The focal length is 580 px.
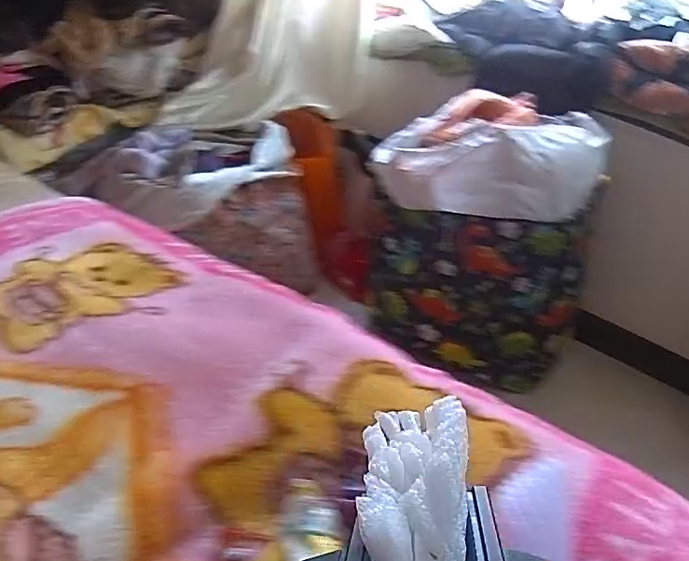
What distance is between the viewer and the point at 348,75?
5.417 feet

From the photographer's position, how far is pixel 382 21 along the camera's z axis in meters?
1.680

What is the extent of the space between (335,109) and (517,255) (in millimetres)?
816

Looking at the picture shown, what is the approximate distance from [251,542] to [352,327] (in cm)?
25.0

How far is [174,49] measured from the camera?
1.555 meters

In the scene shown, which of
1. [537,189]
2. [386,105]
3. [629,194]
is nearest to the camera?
[537,189]

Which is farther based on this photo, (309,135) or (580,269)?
(309,135)

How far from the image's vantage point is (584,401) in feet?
4.257

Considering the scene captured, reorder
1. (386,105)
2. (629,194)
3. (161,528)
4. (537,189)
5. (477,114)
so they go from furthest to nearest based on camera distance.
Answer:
(386,105) > (629,194) > (477,114) > (537,189) > (161,528)

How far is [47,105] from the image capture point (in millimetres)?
1368

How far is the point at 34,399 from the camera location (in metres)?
0.382

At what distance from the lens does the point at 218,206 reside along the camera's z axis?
1.303m

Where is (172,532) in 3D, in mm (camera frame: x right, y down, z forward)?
(-101, 137, 292)

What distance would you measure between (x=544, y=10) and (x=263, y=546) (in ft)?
5.218

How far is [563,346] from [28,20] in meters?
1.660

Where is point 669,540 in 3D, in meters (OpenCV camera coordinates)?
(0.225, 0.176, 0.322)

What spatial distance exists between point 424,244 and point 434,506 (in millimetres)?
1143

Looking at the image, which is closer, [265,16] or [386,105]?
[265,16]

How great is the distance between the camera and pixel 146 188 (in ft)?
4.077

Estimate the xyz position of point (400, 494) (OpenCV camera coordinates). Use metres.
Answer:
(0.010, 0.040, 0.104)

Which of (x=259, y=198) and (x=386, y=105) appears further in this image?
(x=386, y=105)

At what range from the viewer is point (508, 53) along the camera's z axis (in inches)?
55.39

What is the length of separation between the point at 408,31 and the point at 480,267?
87.5cm
